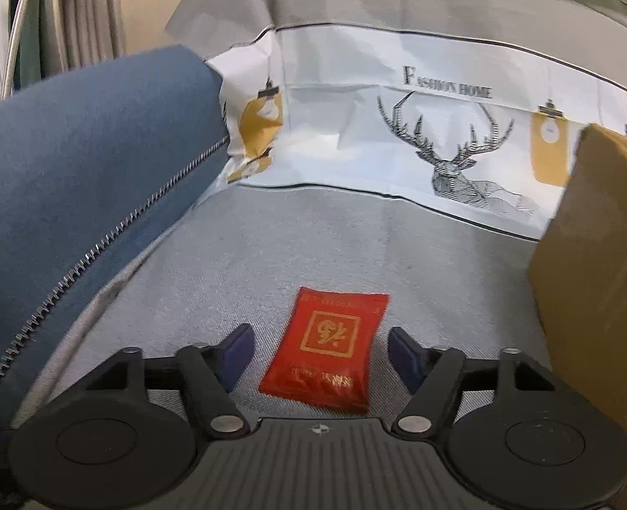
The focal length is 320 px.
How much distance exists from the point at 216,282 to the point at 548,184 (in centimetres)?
40.2

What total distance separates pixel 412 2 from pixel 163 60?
0.326m

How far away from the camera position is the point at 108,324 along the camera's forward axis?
0.607 ft

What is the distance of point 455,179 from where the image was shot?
327 mm

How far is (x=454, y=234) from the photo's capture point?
0.792 feet

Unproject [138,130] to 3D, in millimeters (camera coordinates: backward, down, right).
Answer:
(-219, -103, -146)

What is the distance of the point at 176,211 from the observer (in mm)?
290

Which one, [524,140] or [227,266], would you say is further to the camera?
[524,140]

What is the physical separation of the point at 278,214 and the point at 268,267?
2.46 inches

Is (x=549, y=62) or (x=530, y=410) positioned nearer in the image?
(x=530, y=410)

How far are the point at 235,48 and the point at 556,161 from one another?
440 millimetres

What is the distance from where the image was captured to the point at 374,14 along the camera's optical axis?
0.330m

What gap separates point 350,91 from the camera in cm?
37.2

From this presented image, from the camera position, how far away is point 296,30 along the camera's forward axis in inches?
13.66

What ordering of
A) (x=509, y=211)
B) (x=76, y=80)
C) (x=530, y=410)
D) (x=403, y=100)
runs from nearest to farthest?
(x=530, y=410)
(x=76, y=80)
(x=509, y=211)
(x=403, y=100)

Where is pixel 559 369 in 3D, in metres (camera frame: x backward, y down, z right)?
(-0.140, 0.069, 0.149)

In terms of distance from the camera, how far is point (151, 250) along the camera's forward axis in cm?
25.2

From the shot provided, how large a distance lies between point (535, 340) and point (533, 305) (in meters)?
0.032

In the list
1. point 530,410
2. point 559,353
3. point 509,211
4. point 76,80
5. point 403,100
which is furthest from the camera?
point 403,100

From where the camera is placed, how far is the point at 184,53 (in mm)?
299

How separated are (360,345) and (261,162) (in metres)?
0.254

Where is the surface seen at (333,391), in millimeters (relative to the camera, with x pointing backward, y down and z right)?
(-145, 66, 10)

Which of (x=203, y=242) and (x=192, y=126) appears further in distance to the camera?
(x=192, y=126)
